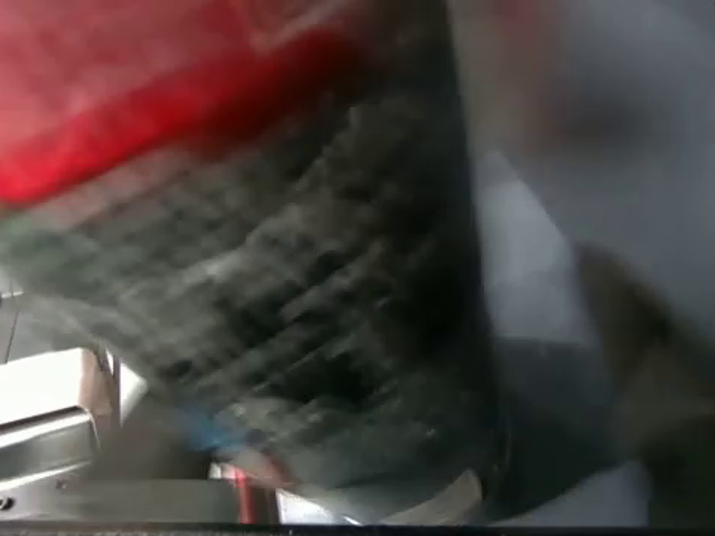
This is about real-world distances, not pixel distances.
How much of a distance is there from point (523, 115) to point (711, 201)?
0.329 ft

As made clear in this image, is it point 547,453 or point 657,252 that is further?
point 657,252

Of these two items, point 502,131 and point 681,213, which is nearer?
point 681,213

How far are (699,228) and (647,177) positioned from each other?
3.4 cm

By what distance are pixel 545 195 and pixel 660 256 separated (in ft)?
0.18

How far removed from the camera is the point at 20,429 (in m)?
0.34

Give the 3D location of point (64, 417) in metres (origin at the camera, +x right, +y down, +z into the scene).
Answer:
(-0.204, 0.105, 0.350)

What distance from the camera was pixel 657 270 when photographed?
0.18 meters

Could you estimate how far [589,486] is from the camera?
14.6 centimetres

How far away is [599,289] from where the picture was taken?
18.4 centimetres

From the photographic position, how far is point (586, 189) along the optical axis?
0.21m

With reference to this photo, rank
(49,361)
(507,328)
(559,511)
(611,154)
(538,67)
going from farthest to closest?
(49,361)
(538,67)
(611,154)
(507,328)
(559,511)

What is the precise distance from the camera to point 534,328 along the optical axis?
0.597 feet

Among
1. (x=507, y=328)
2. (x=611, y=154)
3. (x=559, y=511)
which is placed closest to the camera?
(x=559, y=511)

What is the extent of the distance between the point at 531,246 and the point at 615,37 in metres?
0.17

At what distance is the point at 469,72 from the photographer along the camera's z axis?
0.957 ft

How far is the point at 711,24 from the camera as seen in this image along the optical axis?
0.24 metres

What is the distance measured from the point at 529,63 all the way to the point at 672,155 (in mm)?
106

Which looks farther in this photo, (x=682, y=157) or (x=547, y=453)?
(x=682, y=157)

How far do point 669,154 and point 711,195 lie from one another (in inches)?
1.18

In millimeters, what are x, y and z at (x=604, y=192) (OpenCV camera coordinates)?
(111, -34, 212)

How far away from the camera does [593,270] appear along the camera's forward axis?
0.623 ft

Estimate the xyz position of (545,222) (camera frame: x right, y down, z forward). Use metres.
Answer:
(0.083, -0.020, 0.209)
